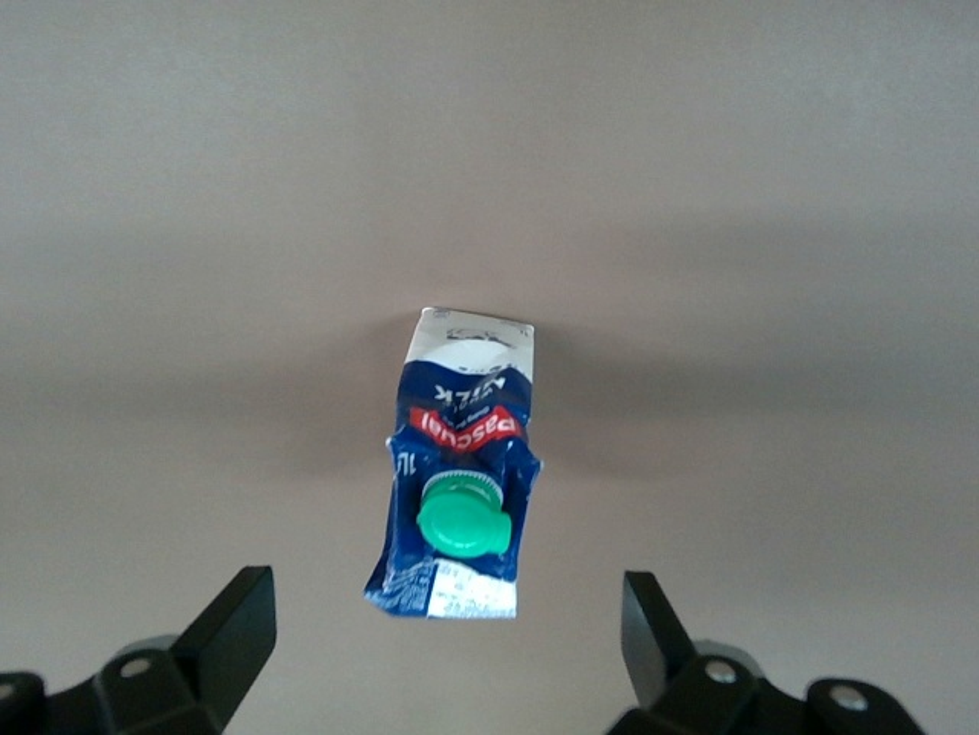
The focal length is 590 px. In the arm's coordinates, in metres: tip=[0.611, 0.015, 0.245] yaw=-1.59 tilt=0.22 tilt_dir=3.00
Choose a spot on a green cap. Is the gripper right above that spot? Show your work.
Green cap: pixel (464, 521)
Spot straight below the gripper: (466, 482)
Offset right in the picture ≈ -0.001 m
Offset up in the picture ≈ -0.013 m
Picture right, in the arm's axes = (cos(yaw), sin(yaw)) = (cos(-1.59), sin(-1.59)) = (-0.019, -1.000)
Picture up, in the arm's axes = (-sin(yaw), cos(yaw)) = (1.000, -0.019)
Move = offset right × picture right + offset up × picture up = -0.001 × (-0.019, -1.000) + (-0.013) × (1.000, -0.019) = (-0.013, 0.001) m
New position = tip + move = (0.611, 0.015) + (-0.013, 0.001) = (0.598, 0.016) m
Length of the move = √((-0.013)² + 0.001²) = 0.013 m
Lined up (within 0.02 m)? 0.013 < 0.02, so yes
